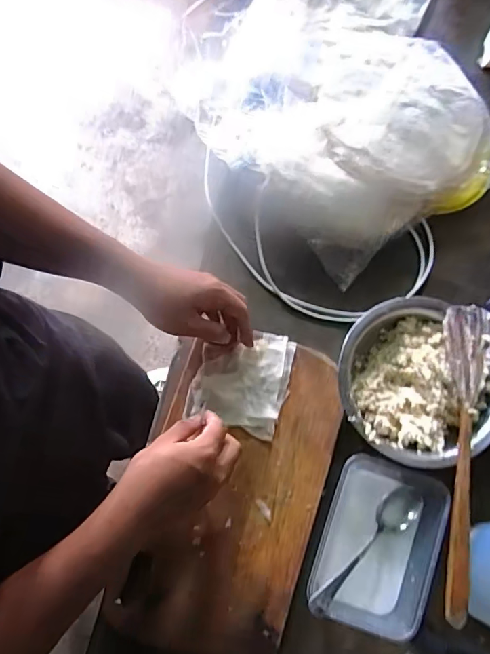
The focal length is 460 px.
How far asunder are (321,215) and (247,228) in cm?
9.3

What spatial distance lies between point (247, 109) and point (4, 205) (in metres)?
0.339

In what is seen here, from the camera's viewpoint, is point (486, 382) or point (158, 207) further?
point (158, 207)

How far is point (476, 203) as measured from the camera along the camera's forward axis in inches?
25.03

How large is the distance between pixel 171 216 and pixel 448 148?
1138mm

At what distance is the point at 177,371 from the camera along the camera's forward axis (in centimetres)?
54.9

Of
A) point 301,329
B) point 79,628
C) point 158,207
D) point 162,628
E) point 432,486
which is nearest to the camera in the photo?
point 162,628

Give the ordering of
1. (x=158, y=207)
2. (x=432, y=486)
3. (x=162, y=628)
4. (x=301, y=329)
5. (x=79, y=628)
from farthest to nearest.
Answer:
(x=158, y=207) > (x=79, y=628) > (x=301, y=329) > (x=432, y=486) > (x=162, y=628)

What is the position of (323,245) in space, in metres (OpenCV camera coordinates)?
(0.096, -0.094, 0.597)

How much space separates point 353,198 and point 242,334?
228 millimetres

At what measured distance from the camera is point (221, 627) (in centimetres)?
44.5

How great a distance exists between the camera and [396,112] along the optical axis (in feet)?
2.095

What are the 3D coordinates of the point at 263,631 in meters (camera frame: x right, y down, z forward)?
(0.020, 0.320, 0.447)

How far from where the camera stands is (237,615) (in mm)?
452

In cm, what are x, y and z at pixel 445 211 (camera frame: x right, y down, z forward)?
(25.2, -14.0, 62.9)

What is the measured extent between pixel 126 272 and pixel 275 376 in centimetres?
19.9

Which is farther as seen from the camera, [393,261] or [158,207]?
[158,207]

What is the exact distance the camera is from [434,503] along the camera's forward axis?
1.592ft

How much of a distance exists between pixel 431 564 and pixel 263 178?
0.487 m

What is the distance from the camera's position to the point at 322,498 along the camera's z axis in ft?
1.669

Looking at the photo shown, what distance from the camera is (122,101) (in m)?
1.705

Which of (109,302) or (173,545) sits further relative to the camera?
(109,302)

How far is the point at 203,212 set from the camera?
163.8cm
